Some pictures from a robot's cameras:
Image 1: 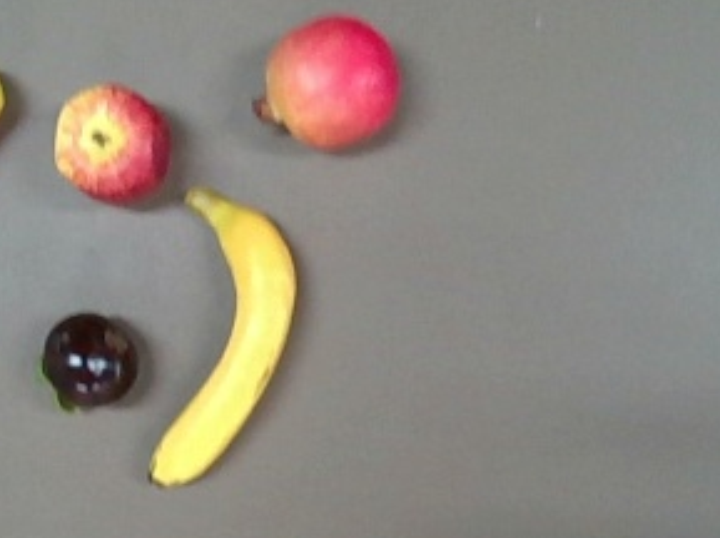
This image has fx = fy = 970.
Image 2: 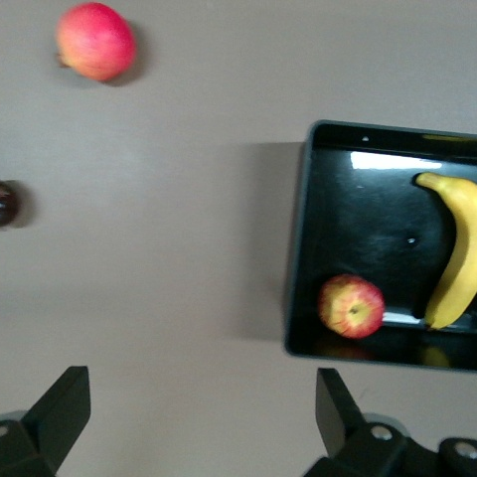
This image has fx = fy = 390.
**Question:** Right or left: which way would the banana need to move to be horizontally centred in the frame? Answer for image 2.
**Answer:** Left.

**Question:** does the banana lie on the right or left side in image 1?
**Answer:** Left.

